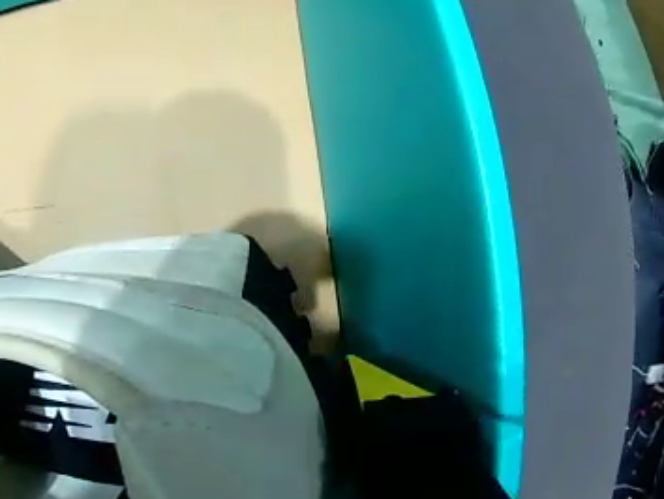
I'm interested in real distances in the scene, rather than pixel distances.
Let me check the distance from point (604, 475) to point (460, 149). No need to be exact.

40 centimetres.

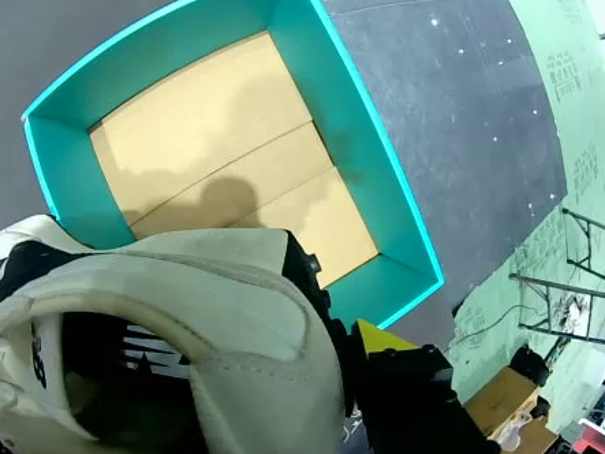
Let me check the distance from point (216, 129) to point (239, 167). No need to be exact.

6 centimetres.

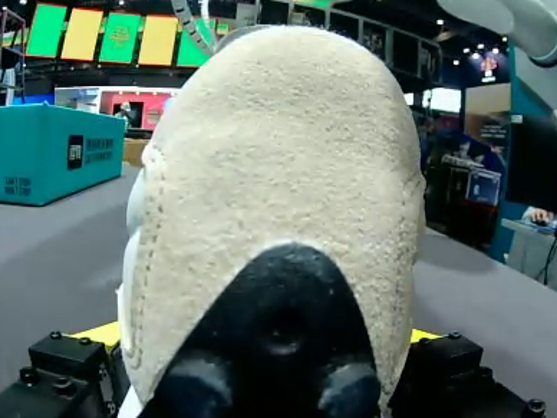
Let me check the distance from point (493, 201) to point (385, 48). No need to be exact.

279 centimetres.

